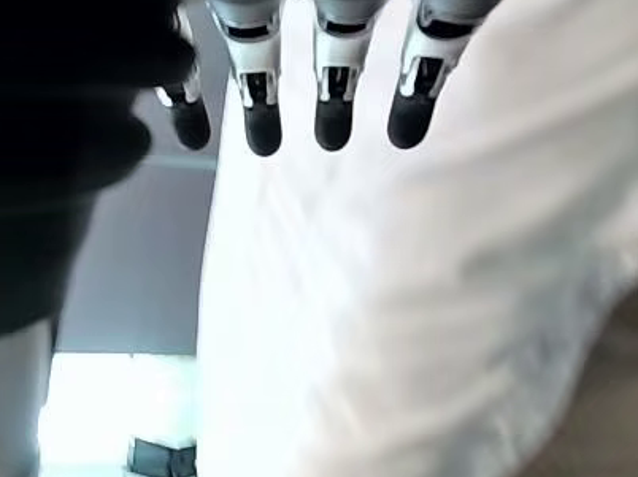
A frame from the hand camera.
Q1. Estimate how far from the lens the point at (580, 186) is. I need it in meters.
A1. 0.249 m or so.

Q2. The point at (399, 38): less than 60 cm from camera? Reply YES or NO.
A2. YES

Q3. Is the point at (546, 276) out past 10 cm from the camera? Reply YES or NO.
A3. YES

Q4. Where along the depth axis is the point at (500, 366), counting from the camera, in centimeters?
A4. 30.1 cm from the camera.

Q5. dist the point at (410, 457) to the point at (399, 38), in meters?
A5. That's roughly 0.272 m.

